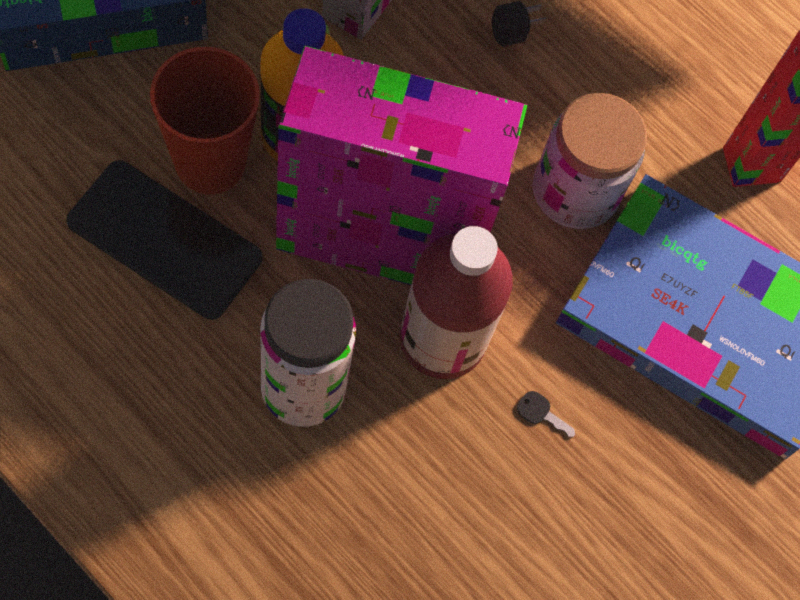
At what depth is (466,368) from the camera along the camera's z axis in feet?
3.52

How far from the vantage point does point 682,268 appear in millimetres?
1104

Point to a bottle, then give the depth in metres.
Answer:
[455,303], 0.963 metres

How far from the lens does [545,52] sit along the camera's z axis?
1200 millimetres

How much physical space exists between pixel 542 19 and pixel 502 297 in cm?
31.1

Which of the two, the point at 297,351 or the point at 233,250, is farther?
the point at 233,250

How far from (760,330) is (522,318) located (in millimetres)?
182

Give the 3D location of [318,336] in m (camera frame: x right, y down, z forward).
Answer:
(-0.053, 0.024, 0.932)

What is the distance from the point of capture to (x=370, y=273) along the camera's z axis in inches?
43.69

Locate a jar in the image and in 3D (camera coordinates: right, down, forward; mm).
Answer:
[589, 160], at (140, -103, 1049)

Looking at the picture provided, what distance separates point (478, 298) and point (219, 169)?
0.792 ft

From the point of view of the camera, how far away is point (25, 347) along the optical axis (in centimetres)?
106.7

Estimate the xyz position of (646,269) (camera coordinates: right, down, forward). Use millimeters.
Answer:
(191, -24, 1101)

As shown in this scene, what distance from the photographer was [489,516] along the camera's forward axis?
3.450 ft

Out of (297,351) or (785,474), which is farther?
(785,474)

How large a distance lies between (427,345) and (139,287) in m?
0.23

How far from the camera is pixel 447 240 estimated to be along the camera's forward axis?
97.7cm

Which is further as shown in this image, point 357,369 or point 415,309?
point 357,369

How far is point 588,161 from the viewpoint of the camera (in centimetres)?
104.9
